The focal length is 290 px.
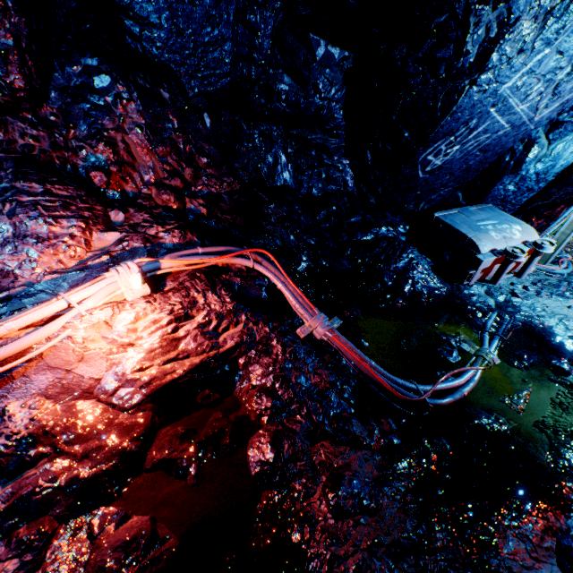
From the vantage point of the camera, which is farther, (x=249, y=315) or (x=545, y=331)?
(x=545, y=331)

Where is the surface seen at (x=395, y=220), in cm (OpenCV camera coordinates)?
(188, -114, 495)

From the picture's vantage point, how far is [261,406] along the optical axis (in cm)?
231

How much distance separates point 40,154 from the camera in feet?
9.11

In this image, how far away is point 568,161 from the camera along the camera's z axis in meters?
4.51

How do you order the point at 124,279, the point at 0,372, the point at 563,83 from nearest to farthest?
the point at 0,372
the point at 124,279
the point at 563,83

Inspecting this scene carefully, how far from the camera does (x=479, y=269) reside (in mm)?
4227

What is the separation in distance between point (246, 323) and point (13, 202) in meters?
2.25

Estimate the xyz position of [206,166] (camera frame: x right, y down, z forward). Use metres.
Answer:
(-0.99, -1.48, 3.54)

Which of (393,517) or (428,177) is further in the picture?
(428,177)

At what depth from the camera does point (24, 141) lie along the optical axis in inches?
107

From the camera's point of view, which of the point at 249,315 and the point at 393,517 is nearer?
the point at 393,517

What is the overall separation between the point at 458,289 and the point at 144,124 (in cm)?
466

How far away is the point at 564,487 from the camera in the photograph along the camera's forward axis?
211cm

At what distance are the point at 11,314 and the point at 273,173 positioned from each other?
10.6ft

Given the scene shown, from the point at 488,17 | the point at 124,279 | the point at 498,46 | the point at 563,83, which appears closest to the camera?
the point at 124,279

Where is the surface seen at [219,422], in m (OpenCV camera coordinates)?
(-0.51, 1.04, 2.20)

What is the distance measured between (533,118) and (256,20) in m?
4.03

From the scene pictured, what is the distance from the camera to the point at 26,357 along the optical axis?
198cm

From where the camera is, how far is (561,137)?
4301 millimetres

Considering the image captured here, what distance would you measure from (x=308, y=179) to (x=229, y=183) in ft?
4.93

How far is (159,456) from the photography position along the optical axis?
1.95 metres

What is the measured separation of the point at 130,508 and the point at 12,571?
1.72 ft
